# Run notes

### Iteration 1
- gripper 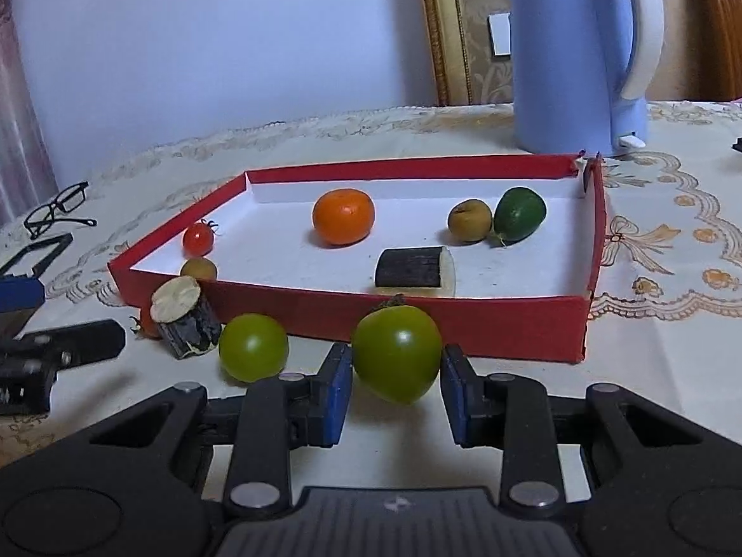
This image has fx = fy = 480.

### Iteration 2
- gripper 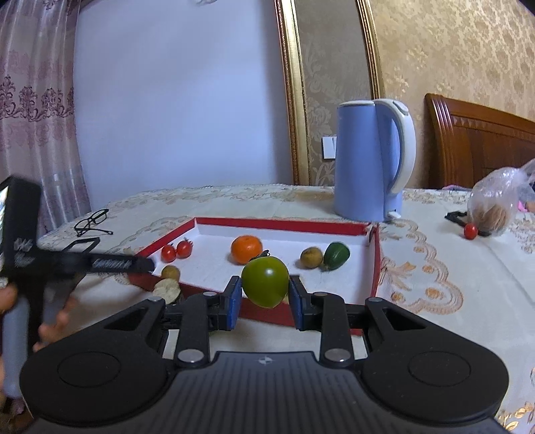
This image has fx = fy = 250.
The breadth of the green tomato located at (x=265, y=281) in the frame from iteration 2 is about 2.9cm.
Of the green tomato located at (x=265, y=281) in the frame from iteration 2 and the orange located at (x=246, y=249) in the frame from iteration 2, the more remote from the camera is the orange.
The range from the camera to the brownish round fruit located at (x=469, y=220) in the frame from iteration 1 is 30.1cm.
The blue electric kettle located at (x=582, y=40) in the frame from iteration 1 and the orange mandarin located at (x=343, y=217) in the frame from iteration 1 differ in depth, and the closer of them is the orange mandarin.
